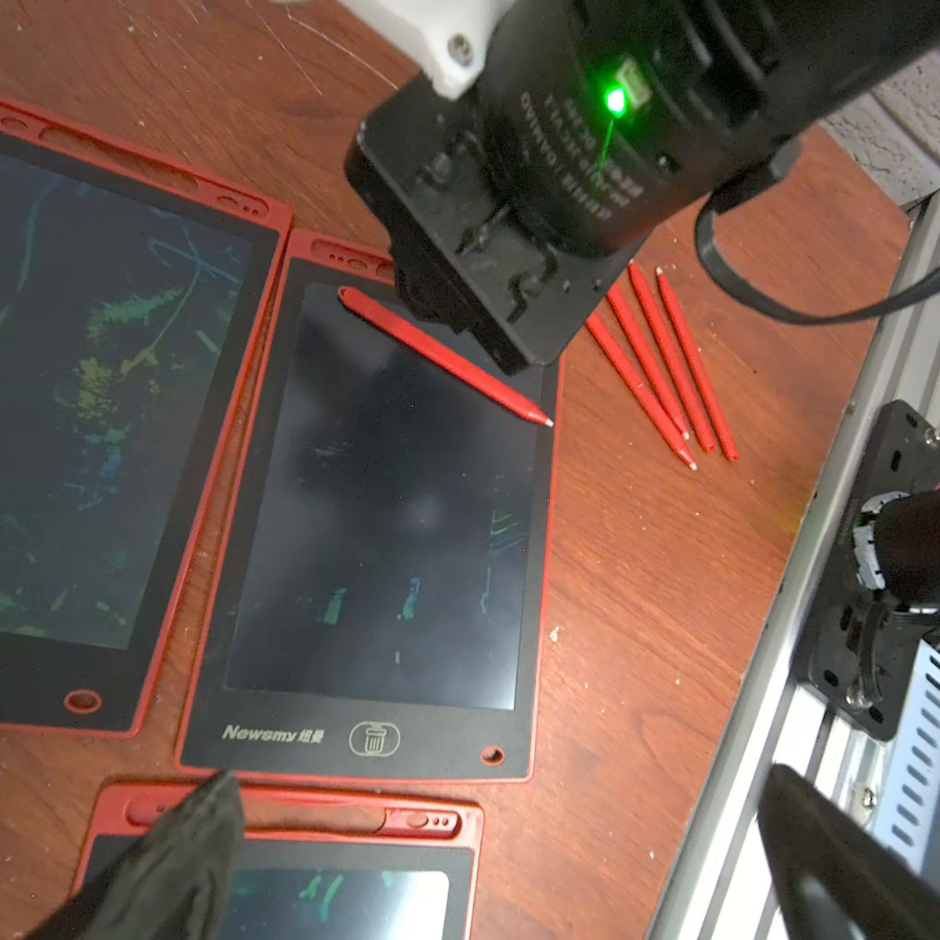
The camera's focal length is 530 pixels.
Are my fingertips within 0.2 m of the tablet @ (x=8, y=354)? Nope
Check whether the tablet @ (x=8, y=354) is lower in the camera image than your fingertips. Nope
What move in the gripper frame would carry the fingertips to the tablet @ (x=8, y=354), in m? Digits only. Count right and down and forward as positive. -0.19, -0.04, 0.14
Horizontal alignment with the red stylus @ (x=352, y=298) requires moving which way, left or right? left
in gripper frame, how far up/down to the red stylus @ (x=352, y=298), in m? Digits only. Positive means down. -0.05
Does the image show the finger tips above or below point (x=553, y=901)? Above
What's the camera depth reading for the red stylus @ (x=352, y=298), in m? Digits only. 0.25
